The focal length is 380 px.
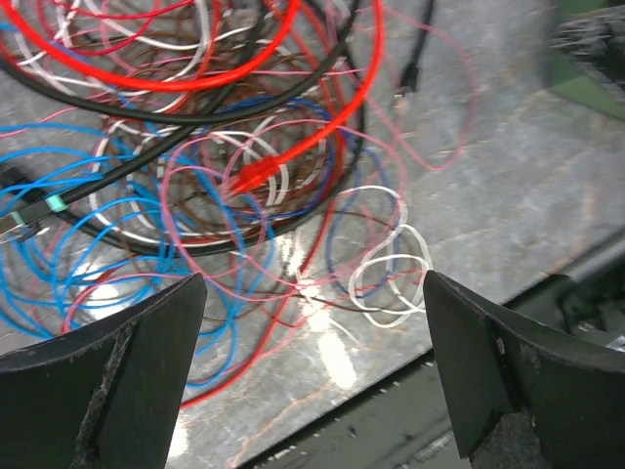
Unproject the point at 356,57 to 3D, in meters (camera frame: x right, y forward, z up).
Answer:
(0.029, 0.288, 0.135)

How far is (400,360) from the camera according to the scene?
0.986ft

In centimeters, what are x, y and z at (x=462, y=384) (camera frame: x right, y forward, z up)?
(4.2, 11.0, -4.3)

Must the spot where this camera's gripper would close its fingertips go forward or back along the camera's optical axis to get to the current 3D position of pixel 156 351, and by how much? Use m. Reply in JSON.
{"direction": "back", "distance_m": 0.044}

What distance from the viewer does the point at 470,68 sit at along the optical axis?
1.057 feet

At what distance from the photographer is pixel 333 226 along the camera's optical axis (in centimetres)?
28.1

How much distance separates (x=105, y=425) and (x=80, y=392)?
13 millimetres

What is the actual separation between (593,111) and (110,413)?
0.456 m

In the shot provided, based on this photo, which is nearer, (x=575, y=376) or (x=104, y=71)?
(x=575, y=376)

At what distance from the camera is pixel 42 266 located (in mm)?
218

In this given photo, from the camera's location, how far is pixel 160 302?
4.37 inches

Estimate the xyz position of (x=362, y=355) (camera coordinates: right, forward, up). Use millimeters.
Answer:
(34, 290, -90)

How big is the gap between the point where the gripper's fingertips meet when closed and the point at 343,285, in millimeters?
136

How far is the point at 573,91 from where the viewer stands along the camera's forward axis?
34.4 centimetres

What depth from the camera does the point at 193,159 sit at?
0.239 metres

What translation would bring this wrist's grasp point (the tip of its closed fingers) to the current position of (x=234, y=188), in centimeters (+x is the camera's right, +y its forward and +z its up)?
(-5.0, 9.0, 4.8)

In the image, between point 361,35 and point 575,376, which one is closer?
point 575,376

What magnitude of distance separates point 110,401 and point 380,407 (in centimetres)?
25.0

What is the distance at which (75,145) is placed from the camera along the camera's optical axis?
0.739 ft

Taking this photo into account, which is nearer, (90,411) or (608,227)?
(90,411)

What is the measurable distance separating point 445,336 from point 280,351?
0.167 metres

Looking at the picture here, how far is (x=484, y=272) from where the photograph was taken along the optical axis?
327 millimetres

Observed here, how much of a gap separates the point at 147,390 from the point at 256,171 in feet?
0.525

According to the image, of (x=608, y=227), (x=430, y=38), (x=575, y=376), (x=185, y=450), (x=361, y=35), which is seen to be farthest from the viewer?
(x=608, y=227)

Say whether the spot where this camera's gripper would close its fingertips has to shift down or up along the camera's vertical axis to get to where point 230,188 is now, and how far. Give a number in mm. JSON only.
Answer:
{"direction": "up", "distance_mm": 48}

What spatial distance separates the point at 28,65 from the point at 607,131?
0.483m

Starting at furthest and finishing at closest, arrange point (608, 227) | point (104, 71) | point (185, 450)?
1. point (608, 227)
2. point (185, 450)
3. point (104, 71)
